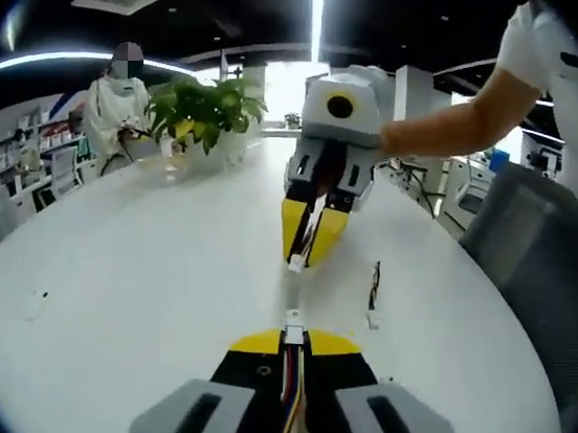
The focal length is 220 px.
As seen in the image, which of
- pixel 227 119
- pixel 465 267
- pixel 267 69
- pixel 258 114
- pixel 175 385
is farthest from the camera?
pixel 267 69

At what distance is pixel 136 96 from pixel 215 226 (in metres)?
1.269

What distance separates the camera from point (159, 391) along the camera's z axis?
0.096 m

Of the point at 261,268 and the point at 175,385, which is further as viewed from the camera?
the point at 261,268

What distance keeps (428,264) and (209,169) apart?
59.6 cm

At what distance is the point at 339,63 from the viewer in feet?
14.046

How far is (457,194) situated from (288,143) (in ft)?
4.642

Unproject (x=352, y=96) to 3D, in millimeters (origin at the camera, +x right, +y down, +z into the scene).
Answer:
(53, -104, 165)

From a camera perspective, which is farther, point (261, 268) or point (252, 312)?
point (261, 268)

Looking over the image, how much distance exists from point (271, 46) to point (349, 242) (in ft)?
17.744

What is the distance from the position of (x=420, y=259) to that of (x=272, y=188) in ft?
1.098

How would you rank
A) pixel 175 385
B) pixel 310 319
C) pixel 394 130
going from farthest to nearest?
pixel 394 130 → pixel 310 319 → pixel 175 385

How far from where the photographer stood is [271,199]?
42.6cm

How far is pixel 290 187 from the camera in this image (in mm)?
189

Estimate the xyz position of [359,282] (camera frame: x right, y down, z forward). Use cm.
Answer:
(7.3, 6.8, 21.3)

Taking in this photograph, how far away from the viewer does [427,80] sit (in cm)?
355.6

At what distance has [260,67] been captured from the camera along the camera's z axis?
4.516 metres

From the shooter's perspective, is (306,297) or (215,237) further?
(215,237)

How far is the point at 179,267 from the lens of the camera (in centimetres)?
22.8

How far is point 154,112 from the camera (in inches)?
20.81

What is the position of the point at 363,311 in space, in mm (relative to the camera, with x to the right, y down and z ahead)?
(67, 85, 178)

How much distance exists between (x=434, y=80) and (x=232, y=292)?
240.33 inches

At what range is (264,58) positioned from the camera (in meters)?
4.391
